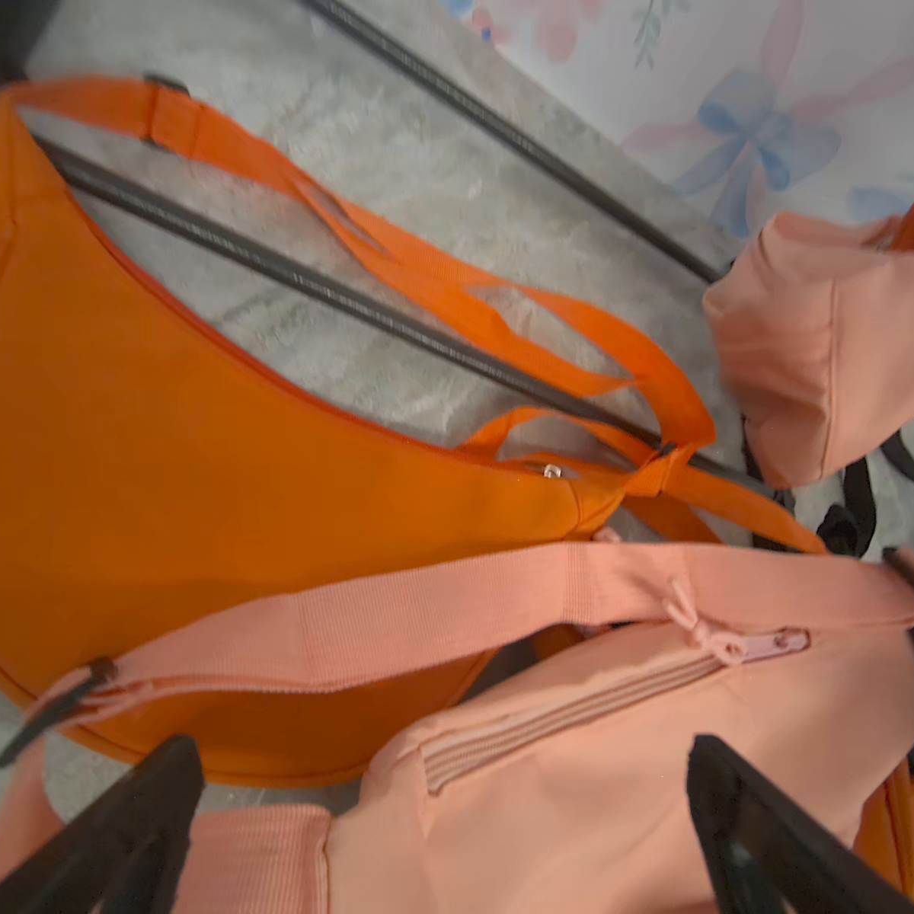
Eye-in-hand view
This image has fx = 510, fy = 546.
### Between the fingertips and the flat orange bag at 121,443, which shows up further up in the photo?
In the photo, the flat orange bag at 121,443 appears further up.

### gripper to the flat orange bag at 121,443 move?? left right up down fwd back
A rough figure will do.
The move is 0.13 metres left, 0.01 metres up and 0.12 metres forward.

